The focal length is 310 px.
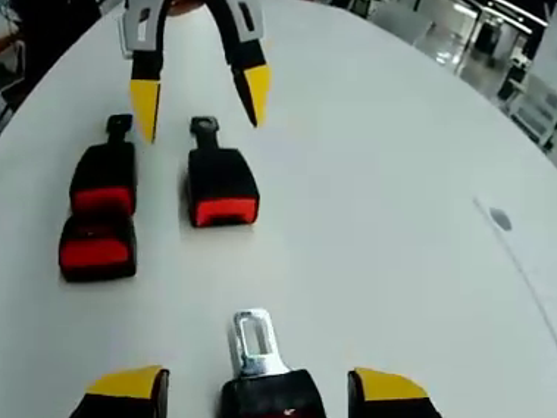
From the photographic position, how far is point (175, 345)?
16.5cm

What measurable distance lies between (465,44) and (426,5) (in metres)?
1.05

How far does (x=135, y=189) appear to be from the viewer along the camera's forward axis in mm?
224

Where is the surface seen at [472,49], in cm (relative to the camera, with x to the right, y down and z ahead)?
(379.8, -305.8, 457.8)

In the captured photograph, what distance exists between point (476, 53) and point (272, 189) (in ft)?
21.27

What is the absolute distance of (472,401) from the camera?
171 mm

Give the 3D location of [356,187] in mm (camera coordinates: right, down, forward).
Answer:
(78, -22, 307)

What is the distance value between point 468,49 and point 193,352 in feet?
21.73

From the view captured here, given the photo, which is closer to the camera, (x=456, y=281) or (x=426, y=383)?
(x=426, y=383)

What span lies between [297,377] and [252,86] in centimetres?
19.8

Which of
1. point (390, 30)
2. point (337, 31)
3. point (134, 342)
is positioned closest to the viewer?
point (134, 342)

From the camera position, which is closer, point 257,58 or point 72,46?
point 257,58

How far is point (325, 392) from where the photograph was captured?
0.17 metres

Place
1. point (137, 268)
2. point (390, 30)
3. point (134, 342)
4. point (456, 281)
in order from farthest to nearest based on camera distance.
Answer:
point (390, 30), point (456, 281), point (137, 268), point (134, 342)

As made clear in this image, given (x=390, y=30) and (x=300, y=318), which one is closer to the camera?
(x=300, y=318)

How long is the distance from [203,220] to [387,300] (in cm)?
15.1

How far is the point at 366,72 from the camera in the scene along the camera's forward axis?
0.60m

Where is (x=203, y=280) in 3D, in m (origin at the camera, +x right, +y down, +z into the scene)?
(-0.050, 0.048, 0.200)

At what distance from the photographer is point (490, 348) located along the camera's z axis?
0.21 m

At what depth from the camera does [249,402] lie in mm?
127

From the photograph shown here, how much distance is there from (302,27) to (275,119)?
61.9 centimetres

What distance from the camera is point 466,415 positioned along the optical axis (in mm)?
163

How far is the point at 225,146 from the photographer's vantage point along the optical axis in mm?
307
